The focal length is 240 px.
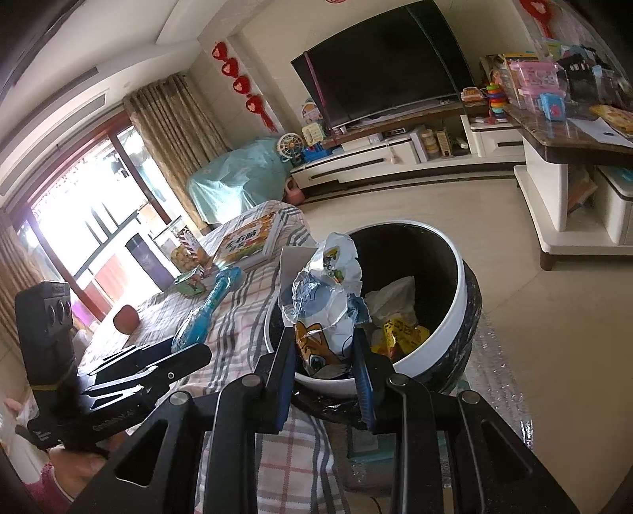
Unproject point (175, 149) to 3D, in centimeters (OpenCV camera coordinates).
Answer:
(-162.9, -136.4, 211.0)

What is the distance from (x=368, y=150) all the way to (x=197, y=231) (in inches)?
79.91

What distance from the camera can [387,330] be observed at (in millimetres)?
214

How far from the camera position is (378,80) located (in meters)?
1.243

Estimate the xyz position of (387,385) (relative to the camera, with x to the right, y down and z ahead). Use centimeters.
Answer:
(2.3, 3.9, 7.5)

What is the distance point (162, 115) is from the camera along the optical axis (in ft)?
6.176

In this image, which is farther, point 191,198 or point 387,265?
point 191,198

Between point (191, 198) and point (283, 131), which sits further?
point (191, 198)

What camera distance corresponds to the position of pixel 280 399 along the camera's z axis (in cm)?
7.3

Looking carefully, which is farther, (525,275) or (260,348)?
(525,275)

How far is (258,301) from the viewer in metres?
0.319

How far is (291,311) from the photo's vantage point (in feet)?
0.398

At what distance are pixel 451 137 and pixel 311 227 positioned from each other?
1.206m

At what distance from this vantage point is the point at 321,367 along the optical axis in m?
0.103

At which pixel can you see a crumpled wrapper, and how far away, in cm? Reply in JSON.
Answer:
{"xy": [323, 308], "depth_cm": 10.4}

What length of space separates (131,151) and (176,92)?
95.5cm

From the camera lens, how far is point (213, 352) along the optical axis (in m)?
0.293

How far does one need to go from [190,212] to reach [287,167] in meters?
1.214
